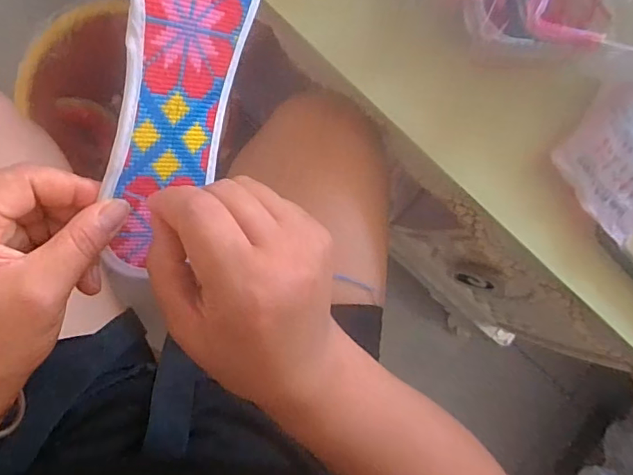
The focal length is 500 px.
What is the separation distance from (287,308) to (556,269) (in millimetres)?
350

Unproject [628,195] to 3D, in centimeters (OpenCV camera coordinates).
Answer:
(25.6, -3.9, 46.7)

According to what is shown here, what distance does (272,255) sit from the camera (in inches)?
8.13

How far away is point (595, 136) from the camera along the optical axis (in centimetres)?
46.6

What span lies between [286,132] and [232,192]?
25.0 centimetres

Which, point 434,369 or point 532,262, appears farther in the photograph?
point 434,369

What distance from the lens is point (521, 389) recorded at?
3.853 feet

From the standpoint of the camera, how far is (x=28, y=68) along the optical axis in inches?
21.05

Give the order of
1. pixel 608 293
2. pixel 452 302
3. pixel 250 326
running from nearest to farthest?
pixel 250 326, pixel 608 293, pixel 452 302

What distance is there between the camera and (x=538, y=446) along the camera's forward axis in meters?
1.160

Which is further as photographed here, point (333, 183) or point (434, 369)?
point (434, 369)

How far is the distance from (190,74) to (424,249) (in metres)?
0.599

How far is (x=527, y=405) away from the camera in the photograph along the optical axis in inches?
46.01

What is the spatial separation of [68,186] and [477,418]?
4.072 ft

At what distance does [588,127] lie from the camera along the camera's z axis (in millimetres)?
465

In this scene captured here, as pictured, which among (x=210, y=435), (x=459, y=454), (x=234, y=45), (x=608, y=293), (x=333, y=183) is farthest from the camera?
(x=608, y=293)

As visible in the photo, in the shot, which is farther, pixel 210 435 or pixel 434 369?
pixel 434 369

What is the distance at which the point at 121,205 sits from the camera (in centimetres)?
23.7

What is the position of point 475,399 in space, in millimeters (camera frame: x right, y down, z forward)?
(349, 363, 1275)

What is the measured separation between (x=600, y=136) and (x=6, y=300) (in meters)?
0.471

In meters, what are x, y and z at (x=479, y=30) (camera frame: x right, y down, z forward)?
(0.117, -0.155, 0.382)

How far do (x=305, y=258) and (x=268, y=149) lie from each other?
265mm

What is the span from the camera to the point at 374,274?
47.6cm
